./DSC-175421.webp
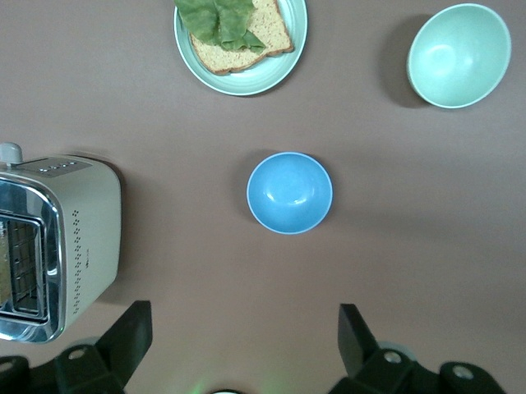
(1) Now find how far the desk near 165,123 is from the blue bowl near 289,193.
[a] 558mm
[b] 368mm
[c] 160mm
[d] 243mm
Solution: d
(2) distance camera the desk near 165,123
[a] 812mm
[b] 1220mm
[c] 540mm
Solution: c
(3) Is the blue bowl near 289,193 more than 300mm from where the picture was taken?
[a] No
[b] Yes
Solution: b
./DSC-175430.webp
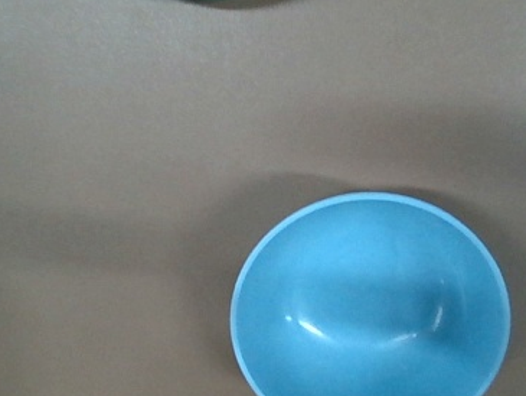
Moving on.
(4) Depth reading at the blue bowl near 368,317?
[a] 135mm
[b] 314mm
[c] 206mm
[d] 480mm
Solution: b
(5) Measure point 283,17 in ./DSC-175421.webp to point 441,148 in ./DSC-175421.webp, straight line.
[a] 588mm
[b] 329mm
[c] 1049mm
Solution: b
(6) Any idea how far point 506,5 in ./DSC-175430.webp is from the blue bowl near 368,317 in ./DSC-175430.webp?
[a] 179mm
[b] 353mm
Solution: a
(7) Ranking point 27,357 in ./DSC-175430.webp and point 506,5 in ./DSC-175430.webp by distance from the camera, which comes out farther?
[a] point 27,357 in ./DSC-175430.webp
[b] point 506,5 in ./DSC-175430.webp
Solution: a
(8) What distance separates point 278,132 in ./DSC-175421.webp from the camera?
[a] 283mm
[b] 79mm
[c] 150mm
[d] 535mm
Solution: d
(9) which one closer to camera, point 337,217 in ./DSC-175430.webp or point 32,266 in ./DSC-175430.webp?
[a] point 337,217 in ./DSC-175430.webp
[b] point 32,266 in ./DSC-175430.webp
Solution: a
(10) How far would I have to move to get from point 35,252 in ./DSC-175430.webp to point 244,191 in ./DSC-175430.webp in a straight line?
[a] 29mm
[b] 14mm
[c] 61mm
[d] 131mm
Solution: d
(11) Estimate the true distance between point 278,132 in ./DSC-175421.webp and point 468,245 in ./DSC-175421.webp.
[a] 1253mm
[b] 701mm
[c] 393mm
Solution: c
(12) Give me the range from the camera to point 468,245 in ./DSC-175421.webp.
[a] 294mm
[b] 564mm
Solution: b
